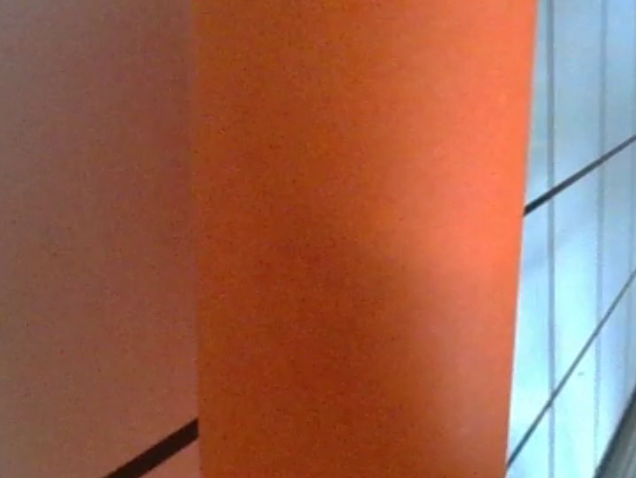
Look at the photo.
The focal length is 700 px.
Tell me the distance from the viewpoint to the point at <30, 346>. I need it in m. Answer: About 0.097 m
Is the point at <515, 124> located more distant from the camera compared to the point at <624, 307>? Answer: No
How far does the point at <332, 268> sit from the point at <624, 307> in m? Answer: About 0.487 m
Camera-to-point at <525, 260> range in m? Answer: About 0.282 m
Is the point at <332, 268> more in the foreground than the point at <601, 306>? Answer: Yes
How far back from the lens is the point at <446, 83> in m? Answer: About 0.048 m
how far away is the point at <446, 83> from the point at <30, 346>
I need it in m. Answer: About 0.074 m
